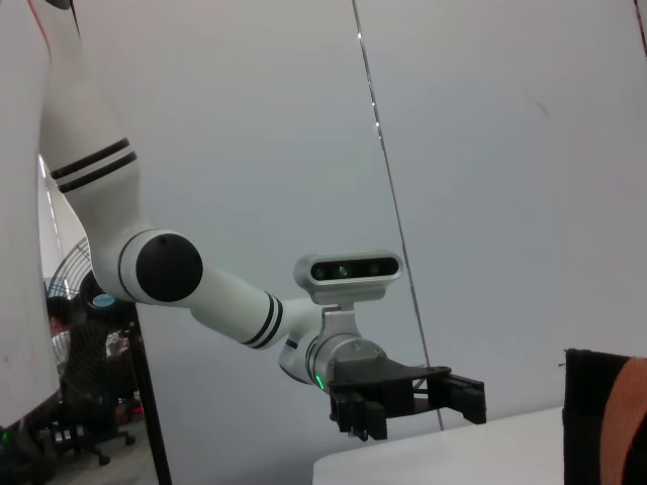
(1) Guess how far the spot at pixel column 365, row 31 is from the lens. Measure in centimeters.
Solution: The camera is 86.4 cm from the spot at pixel column 365, row 31.
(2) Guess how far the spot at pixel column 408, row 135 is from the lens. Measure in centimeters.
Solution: The camera is 86.6 cm from the spot at pixel column 408, row 135.
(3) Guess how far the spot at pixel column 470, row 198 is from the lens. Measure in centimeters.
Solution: The camera is 86.8 cm from the spot at pixel column 470, row 198.
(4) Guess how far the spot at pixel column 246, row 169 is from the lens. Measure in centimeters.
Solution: The camera is 86.3 cm from the spot at pixel column 246, row 169.
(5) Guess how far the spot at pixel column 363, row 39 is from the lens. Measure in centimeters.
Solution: The camera is 86.4 cm from the spot at pixel column 363, row 39.
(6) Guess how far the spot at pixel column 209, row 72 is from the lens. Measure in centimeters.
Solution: The camera is 86.0 cm from the spot at pixel column 209, row 72.
